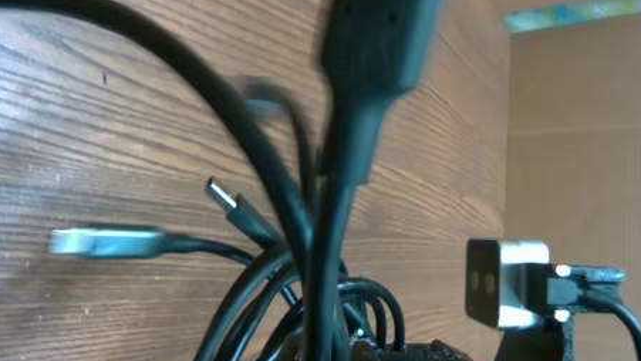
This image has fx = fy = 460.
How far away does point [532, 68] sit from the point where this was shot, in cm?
92.6 cm
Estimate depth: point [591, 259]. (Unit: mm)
811 mm
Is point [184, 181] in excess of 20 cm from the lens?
yes
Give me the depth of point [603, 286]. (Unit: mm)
192 mm
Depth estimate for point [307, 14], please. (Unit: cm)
39.2 cm
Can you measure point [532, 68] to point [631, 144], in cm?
24.0 cm
